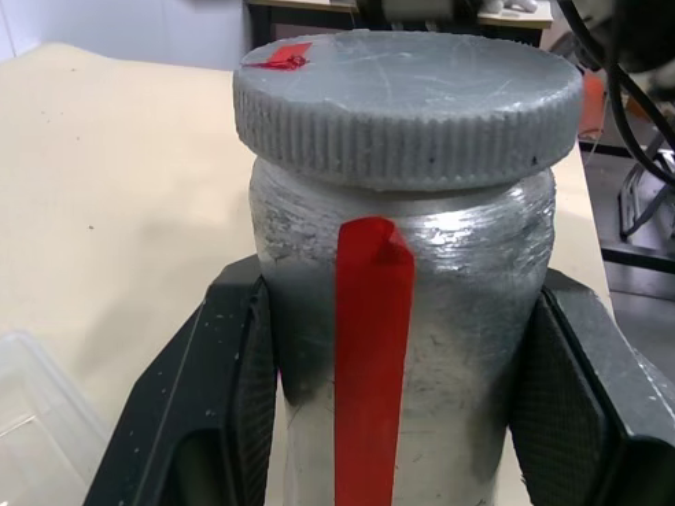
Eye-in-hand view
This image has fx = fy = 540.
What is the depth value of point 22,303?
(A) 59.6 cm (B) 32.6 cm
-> (B) 32.6 cm
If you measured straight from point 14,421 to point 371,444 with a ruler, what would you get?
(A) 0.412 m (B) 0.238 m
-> (B) 0.238 m
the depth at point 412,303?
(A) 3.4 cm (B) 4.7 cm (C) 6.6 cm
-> (C) 6.6 cm
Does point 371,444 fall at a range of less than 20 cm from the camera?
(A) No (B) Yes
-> (B) Yes
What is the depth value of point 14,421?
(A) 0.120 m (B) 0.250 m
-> (B) 0.250 m
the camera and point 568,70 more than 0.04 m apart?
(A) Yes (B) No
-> (A) Yes
